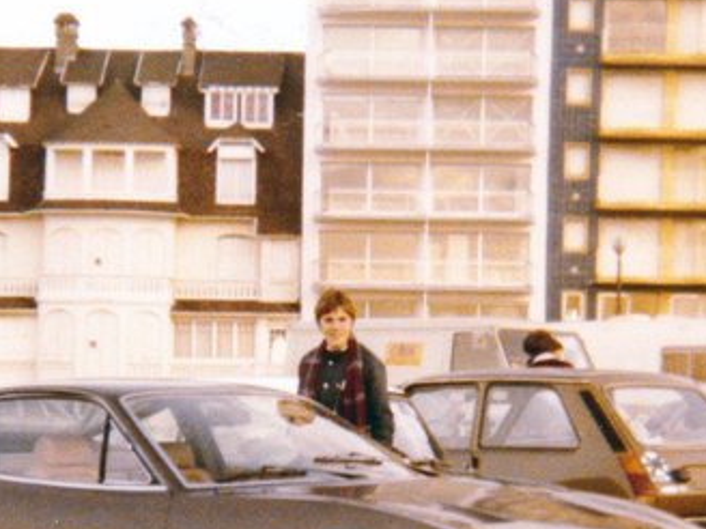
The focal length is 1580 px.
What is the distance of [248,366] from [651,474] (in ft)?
149

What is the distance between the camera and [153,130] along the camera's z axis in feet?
182

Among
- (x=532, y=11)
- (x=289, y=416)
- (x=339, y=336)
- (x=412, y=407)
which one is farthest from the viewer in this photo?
(x=532, y=11)

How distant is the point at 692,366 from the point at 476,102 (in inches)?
1080

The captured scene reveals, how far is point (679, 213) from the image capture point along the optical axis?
56.4 metres

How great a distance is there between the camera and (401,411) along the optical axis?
34.6 ft

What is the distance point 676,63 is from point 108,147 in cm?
2000

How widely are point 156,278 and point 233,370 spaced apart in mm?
4244

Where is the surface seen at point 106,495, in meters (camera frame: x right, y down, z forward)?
(-1.06, 0.99, 6.75)

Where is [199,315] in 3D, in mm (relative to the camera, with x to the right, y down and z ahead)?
(-5424, 1788, 55586)

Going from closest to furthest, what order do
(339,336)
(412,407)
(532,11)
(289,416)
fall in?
(289,416) → (339,336) → (412,407) → (532,11)

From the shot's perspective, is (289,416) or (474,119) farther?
(474,119)

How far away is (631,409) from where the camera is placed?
11.1m

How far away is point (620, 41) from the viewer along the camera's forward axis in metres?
56.3

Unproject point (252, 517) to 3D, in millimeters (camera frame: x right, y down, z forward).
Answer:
(-399, 1007, 6310)

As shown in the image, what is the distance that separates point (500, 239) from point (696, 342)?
1025 inches

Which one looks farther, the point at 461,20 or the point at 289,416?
the point at 461,20

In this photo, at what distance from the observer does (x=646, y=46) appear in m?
56.3

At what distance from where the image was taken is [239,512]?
250 inches

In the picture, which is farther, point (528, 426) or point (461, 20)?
point (461, 20)

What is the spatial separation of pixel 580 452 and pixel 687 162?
4702cm

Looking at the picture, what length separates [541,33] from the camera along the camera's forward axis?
56.3m

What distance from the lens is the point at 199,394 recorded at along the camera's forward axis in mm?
7178
